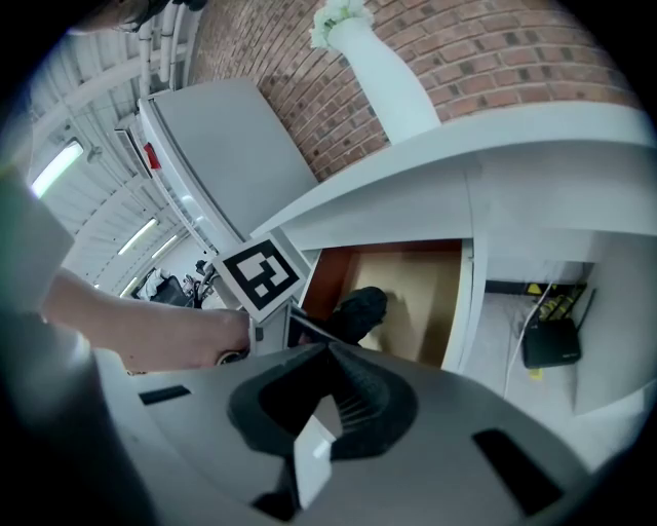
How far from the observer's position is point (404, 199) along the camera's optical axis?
122 millimetres

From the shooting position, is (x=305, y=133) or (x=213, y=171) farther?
(x=305, y=133)

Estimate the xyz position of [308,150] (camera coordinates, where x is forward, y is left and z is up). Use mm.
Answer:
(713, 113, 617)

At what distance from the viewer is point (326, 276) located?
14.44 inches

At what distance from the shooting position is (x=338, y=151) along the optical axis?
25.00 inches

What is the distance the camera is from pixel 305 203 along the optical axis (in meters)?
0.122

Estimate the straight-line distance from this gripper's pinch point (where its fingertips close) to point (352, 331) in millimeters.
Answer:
114

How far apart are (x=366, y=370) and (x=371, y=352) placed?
0.070ft

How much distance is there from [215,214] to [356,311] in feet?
1.830

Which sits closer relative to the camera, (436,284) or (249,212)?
(436,284)

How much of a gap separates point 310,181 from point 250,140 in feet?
1.099

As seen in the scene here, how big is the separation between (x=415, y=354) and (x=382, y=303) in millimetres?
103

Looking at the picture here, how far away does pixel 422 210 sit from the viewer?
4.68 inches

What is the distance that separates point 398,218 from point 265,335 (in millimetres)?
158

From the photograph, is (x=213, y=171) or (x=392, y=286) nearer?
(x=392, y=286)

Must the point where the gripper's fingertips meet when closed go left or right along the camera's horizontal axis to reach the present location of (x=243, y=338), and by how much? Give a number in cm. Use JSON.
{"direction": "left", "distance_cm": 6.8}

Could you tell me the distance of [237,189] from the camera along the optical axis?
1.642 ft

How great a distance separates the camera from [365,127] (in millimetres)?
494

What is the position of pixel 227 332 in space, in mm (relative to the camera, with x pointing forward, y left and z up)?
(113, 88, -57)

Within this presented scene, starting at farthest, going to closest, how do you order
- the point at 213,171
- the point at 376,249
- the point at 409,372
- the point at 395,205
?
the point at 213,171, the point at 376,249, the point at 395,205, the point at 409,372

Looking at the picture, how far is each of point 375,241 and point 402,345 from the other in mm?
188

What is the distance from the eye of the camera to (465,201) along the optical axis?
0.296 ft

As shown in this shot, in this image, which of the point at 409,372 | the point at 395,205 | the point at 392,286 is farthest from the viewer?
the point at 392,286

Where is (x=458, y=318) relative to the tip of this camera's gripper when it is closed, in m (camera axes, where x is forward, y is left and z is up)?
(0.016, -0.134, 0.001)

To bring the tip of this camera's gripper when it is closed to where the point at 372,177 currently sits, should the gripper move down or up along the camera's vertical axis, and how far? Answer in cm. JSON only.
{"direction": "up", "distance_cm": 9.8}

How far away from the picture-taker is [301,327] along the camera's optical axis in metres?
0.141

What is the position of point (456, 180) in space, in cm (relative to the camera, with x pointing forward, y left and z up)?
(8.5, -9.1, 6.2)
